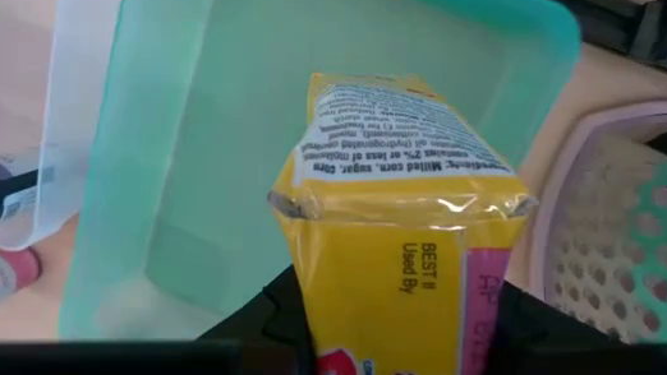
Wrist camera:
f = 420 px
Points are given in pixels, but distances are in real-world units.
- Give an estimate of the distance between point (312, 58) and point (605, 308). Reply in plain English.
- Approximately 194 millimetres.
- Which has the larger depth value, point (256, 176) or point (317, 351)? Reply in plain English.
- It would be point (256, 176).
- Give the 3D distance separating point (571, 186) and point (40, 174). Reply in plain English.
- Approximately 293 millimetres.
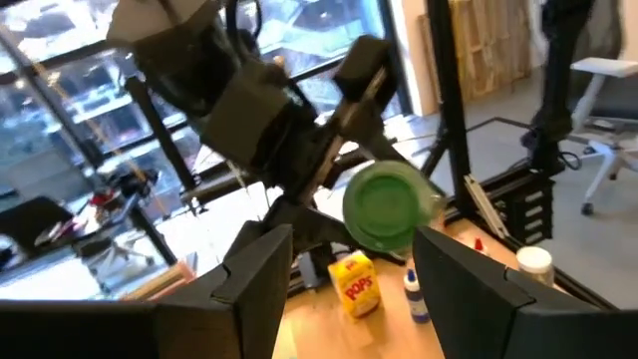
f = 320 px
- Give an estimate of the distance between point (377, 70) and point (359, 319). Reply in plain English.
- Approximately 536 millimetres.
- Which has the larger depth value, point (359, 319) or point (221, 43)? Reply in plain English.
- It would be point (359, 319).
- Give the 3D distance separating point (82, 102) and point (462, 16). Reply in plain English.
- Approximately 3756 millimetres.
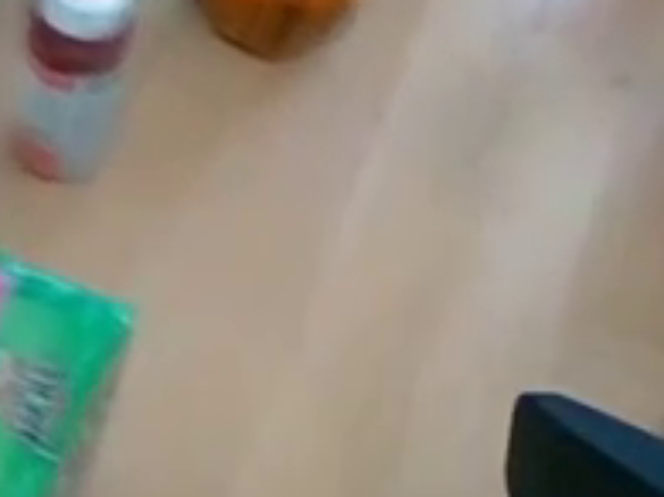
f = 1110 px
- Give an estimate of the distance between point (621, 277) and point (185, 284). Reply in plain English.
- Approximately 178 millimetres.
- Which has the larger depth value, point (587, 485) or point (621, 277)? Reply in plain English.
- It would be point (621, 277).
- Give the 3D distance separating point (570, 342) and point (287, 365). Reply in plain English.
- Approximately 114 millimetres.
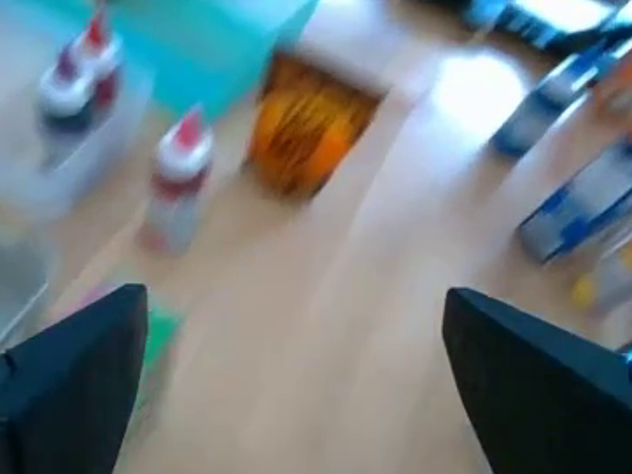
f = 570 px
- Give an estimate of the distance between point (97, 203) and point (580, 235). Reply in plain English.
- Approximately 363 millimetres.
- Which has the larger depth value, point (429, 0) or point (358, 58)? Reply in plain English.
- It would be point (429, 0).
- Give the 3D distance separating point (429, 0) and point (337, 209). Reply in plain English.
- Approximately 361 millimetres.
